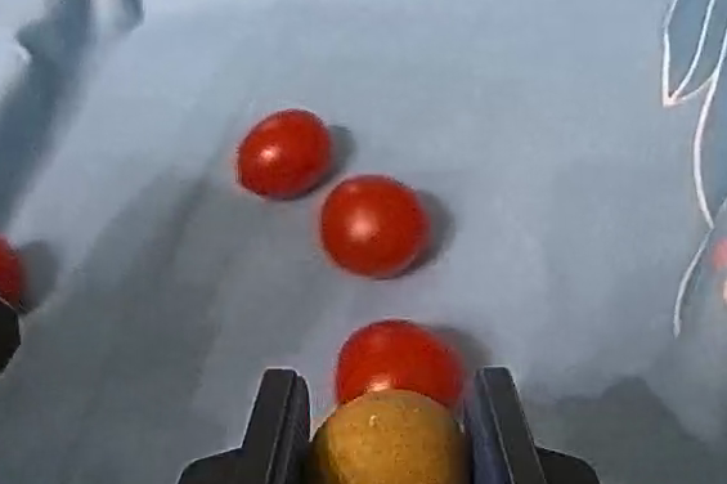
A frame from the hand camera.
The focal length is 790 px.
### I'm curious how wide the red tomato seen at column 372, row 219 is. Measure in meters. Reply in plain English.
Measured across, the red tomato seen at column 372, row 219 comes to 0.03 meters.

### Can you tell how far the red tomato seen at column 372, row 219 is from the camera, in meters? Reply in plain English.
The red tomato seen at column 372, row 219 sits 0.20 meters from the camera.

